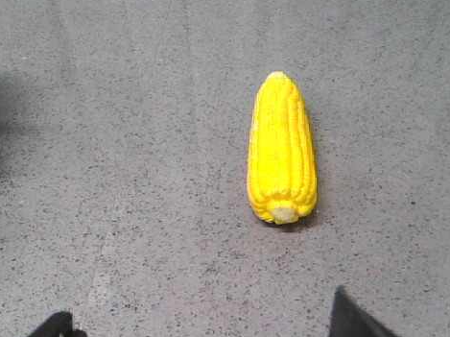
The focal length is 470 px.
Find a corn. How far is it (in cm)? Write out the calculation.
Location: (281, 176)
Opposite edges: (249, 147), (312, 147)
Size in the image = 312 - 249 = 63 px
True size: about 4.8 cm
Distance from the camera = focal length * true size / size in the image = 470 * 4.8 / 63 = 35.8 cm
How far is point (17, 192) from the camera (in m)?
0.404
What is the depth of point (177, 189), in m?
0.397
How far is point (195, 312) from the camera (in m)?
0.317
